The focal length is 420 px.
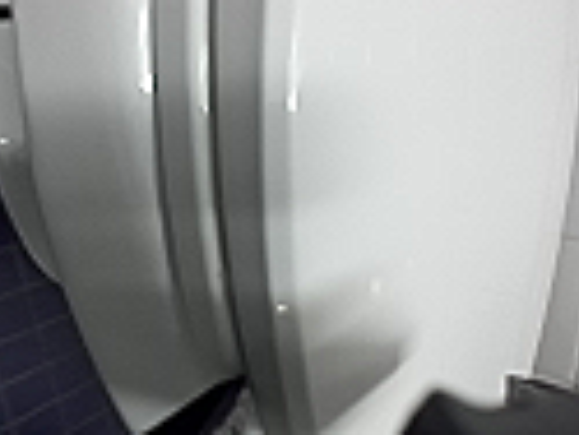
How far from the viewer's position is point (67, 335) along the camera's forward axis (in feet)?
1.738

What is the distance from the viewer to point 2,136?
1.405ft

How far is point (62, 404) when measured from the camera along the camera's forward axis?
1.751 ft

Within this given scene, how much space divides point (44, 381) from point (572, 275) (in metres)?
0.609

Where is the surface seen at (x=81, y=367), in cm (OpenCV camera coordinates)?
(-27.5, 19.9, 54.7)

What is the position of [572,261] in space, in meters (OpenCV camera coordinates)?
(0.272, 0.042, 0.394)

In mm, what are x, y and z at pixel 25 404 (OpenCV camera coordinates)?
(-321, 228, 502)

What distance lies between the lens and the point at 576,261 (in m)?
0.391

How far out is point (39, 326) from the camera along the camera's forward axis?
1.652 feet

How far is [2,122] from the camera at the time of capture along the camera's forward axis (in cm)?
42.7

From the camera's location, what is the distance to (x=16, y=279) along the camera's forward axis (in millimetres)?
479

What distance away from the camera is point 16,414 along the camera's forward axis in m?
0.495

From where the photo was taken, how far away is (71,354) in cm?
53.6
